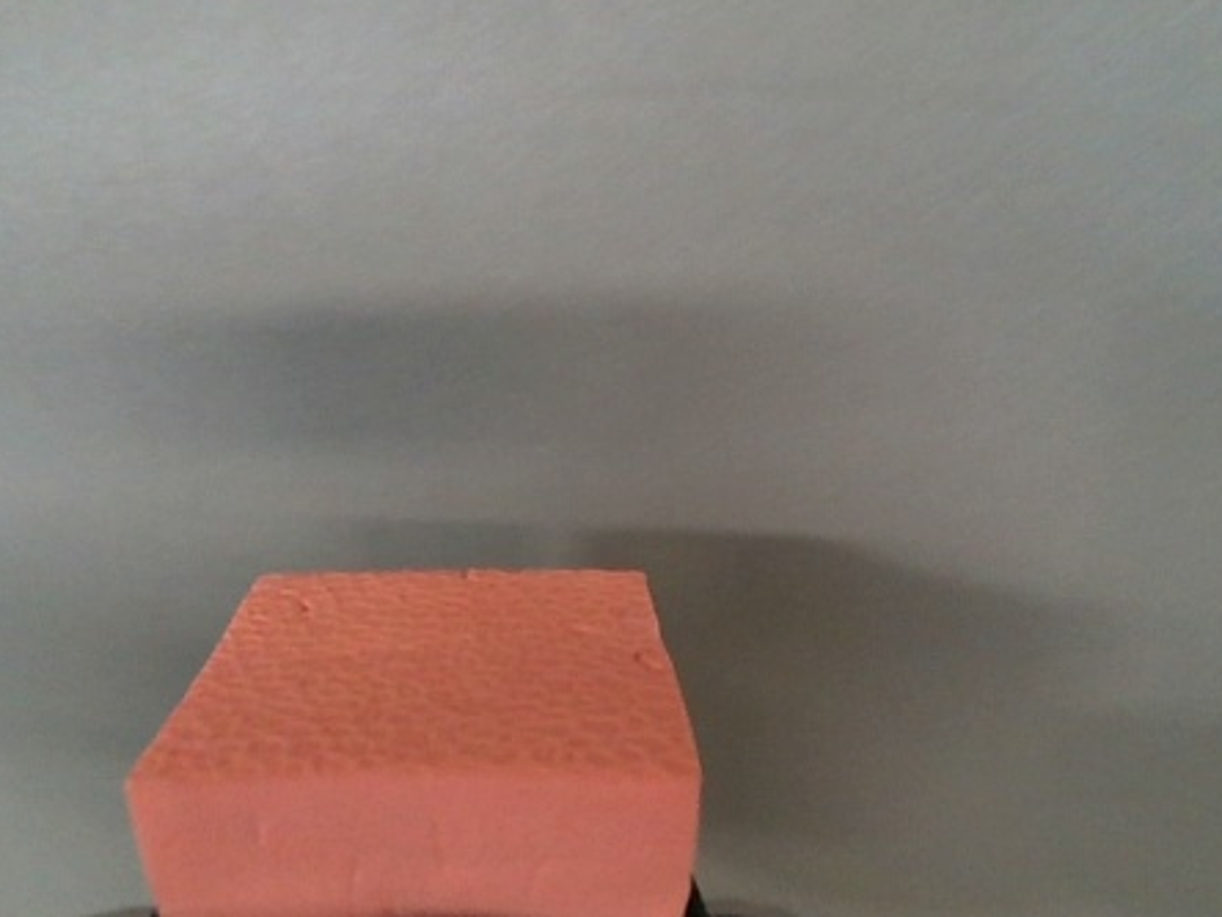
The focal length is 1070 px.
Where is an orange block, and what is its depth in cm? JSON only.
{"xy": [416, 802], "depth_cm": 11.2}
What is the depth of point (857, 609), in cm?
20.9
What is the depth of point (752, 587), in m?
0.22
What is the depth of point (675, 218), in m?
0.20
